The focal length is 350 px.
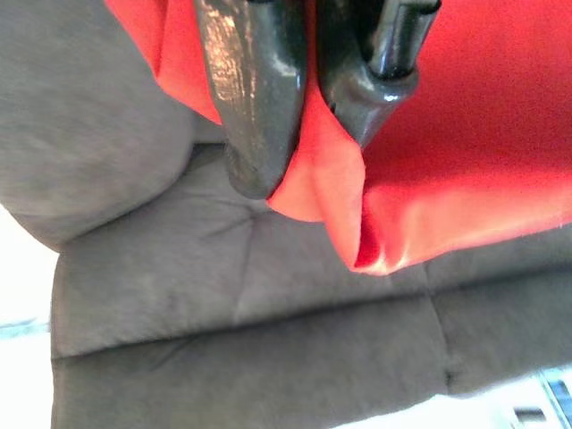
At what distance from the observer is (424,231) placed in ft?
0.263

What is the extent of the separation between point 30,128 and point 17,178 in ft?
0.321

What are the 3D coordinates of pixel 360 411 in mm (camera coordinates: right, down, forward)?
(124, 350, 619)

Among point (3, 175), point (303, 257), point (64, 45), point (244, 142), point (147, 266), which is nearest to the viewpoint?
point (244, 142)

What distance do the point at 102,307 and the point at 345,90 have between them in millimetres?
596

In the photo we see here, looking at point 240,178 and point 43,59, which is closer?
point 240,178

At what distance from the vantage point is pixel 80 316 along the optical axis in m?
0.542

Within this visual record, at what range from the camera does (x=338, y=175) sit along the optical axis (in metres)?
0.063

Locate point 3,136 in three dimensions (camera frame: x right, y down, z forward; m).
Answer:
(-0.300, -0.080, 0.367)

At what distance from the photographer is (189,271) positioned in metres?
0.582

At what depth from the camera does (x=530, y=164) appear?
3.40 inches

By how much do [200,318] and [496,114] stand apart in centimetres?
57.0

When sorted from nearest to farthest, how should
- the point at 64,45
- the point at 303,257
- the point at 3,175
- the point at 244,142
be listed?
the point at 244,142, the point at 64,45, the point at 3,175, the point at 303,257

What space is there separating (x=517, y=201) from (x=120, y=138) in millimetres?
449

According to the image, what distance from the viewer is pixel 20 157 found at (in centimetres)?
39.9

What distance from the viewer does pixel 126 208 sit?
0.573 metres

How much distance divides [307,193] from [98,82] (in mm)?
374

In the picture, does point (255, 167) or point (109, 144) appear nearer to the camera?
point (255, 167)

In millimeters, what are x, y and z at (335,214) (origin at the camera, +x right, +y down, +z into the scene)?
(9, 0, 69)

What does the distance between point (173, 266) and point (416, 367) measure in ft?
1.598

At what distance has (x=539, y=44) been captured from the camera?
114 millimetres

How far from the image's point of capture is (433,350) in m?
0.710

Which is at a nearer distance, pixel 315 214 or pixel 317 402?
pixel 315 214
